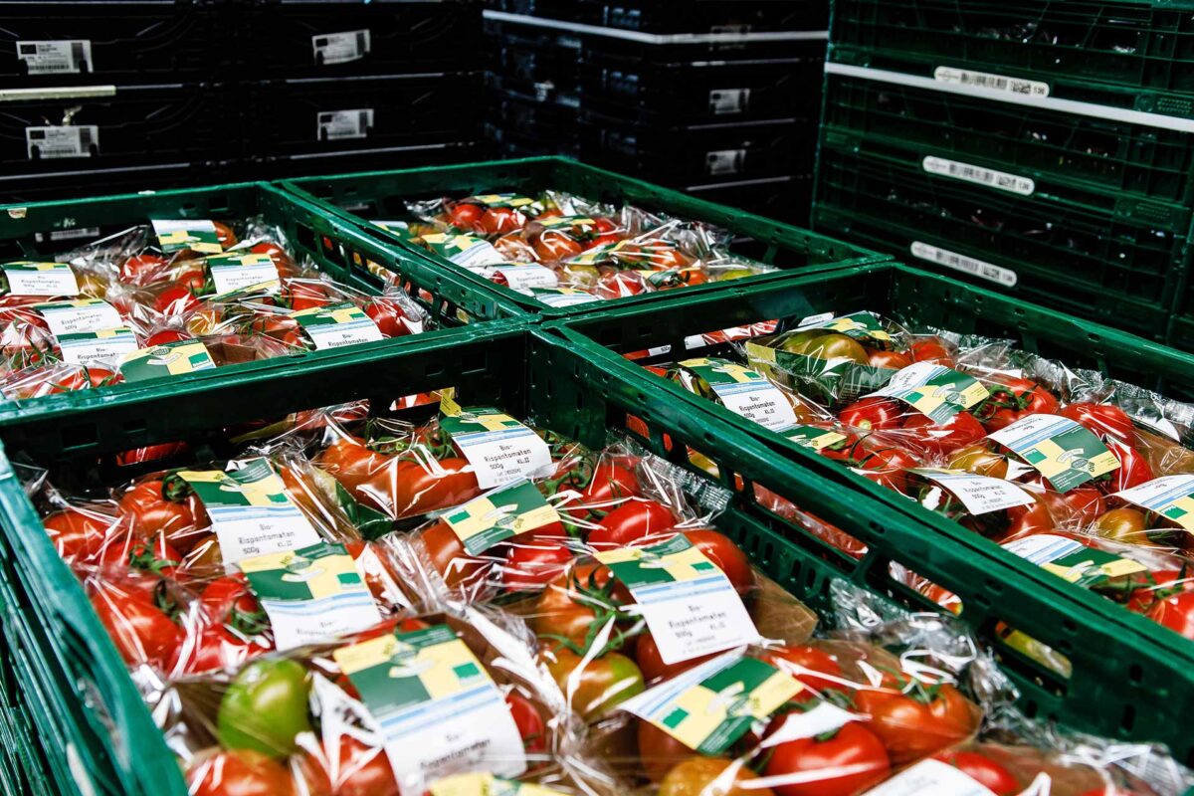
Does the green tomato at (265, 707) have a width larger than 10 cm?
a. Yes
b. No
b
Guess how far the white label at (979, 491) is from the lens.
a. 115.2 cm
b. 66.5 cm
a
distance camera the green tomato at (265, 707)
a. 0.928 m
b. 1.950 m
a
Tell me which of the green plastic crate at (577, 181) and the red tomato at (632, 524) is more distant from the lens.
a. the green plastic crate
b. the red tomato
a
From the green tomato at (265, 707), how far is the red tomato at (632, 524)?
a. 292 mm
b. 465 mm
a
